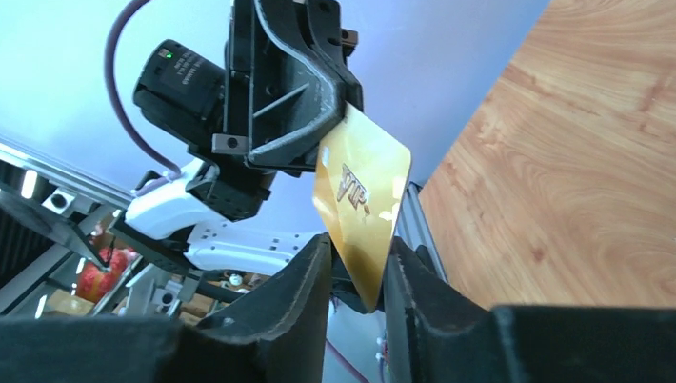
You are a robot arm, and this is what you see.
Question: What's the camera's distance to the point at (666, 233)?
a) 10.7 in
b) 48.7 in
c) 5.0 in
d) 22.9 in
Answer: a)

Question: How far into the scene is the point at (43, 83), counting from the camera?
a) 27.0 in
b) 12.4 in
c) 18.3 in
Answer: a)

Question: Estimate depth: the point at (411, 286).
a) 7.8 in
b) 3.7 in
Answer: b)

Question: Guess how far the point at (384, 339) is from the lens.
a) 44.2 in
b) 6.4 in
c) 12.2 in
d) 23.2 in
Answer: d)

Question: Seen from the camera, which is farther off, the point at (327, 379) or the point at (27, 283)?
a) the point at (327, 379)
b) the point at (27, 283)
Answer: b)

Question: Tell me how far into the scene the point at (478, 242) sits, measured from the camera.
a) 10.2 in
b) 19.1 in
c) 35.9 in
Answer: b)

